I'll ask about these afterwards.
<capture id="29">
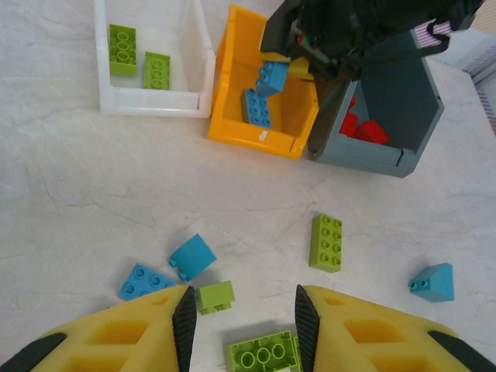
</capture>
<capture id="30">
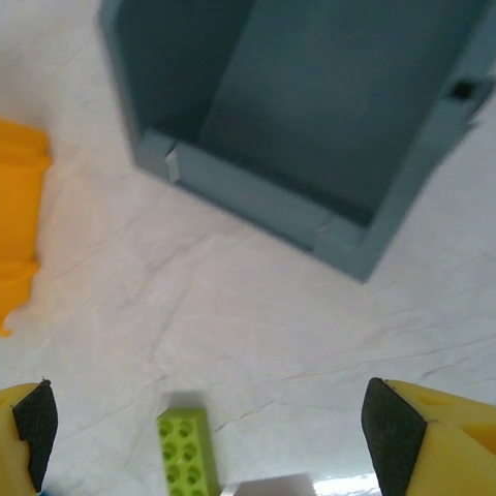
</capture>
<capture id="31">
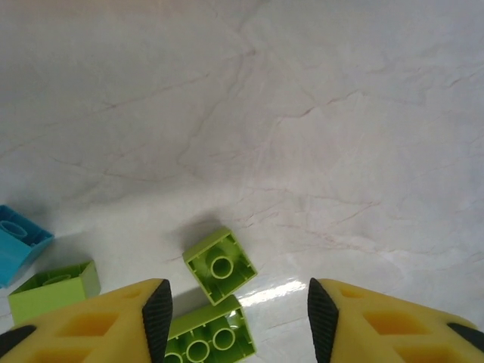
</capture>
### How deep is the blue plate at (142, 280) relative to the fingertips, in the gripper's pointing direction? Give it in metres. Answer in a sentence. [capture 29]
The forward offset of the blue plate at (142, 280) from the gripper's fingertips along the gripper's pointing direction is 0.140 m.

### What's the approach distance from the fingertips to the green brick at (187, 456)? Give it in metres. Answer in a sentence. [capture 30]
Measured along the approach axis, the fingertips are short of the green brick at (187, 456) by 0.119 m.

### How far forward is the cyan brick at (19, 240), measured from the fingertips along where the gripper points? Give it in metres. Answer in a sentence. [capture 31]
Projected onto the approach axis, the distance from the fingertips to the cyan brick at (19, 240) comes to 0.042 m.

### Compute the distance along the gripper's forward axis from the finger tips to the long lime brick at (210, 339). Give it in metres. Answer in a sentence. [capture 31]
Depth-wise, along the approach, the long lime brick at (210, 339) lies in front of the fingers by 0.045 m.

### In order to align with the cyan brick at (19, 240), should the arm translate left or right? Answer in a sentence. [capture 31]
Measured against the claw, the cyan brick at (19, 240) lies left.

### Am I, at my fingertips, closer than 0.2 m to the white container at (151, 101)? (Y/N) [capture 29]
N

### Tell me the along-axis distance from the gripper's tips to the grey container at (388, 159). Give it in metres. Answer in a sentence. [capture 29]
The approach depth from the fingertips to the grey container at (388, 159) is about 0.319 m.

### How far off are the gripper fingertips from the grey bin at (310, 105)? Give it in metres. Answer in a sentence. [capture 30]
Measured at the fingertips, my distance to the grey bin at (310, 105) is 0.212 m.

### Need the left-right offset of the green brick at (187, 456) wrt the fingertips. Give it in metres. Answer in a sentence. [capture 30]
The side-to-side move that centers the gripper on the green brick at (187, 456) is 0.012 m left.

